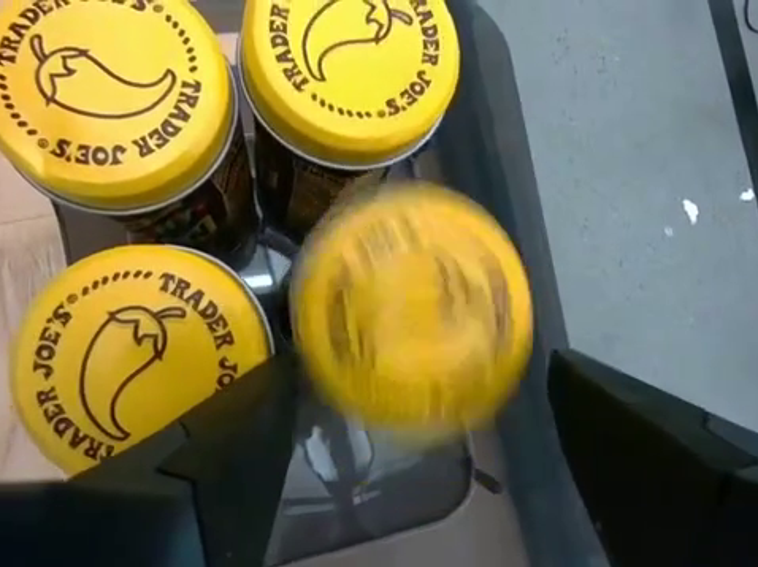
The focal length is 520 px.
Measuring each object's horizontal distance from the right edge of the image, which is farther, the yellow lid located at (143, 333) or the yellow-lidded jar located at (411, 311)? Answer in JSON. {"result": "the yellow lid"}
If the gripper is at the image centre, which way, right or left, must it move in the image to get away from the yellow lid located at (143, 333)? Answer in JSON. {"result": "right"}
